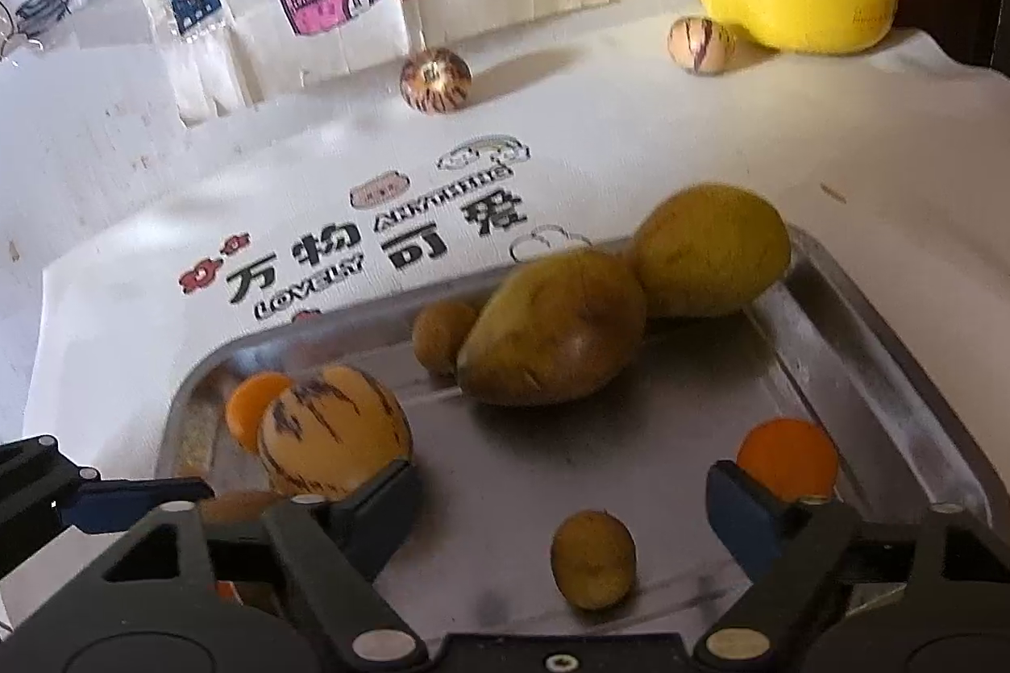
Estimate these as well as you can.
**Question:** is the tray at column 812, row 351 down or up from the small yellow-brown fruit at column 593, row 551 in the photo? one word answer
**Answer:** up

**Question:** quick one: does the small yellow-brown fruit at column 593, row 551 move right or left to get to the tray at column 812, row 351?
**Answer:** right

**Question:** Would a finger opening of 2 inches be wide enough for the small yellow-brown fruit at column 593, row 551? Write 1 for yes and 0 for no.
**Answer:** 1

